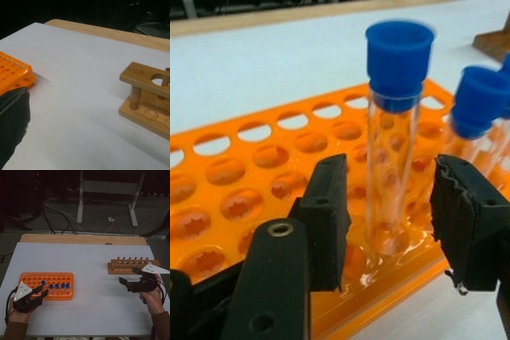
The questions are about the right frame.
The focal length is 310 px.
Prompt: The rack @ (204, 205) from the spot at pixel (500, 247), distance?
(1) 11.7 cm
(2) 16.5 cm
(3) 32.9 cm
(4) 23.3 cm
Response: 1

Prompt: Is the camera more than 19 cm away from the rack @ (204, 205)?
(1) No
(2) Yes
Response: 1

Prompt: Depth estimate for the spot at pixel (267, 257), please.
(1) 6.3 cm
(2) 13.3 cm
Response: 1

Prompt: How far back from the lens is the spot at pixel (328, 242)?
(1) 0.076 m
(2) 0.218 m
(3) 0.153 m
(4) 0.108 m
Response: 1

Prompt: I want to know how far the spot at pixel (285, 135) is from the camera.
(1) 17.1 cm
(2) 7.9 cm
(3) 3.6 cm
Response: 1

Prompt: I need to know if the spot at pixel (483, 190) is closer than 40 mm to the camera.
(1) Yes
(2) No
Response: 2

